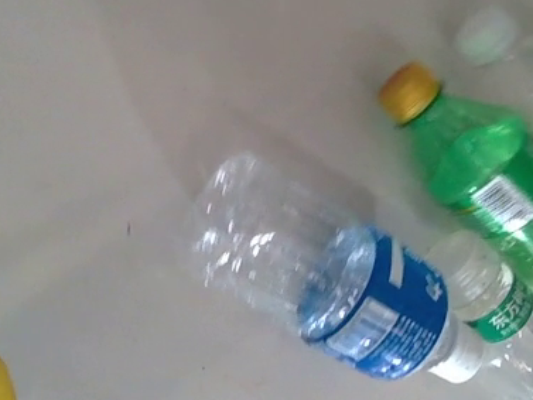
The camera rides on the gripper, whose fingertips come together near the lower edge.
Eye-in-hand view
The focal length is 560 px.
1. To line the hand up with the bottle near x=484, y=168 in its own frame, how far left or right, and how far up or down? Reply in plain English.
In gripper coordinates, pointing the fingers straight at the bottle near x=484, y=168 calls for a shift of 3.8 inches to the right and 1.7 inches down.
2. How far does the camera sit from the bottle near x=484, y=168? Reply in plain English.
From the viewpoint of this photo, the bottle near x=484, y=168 is 10.6 inches away.
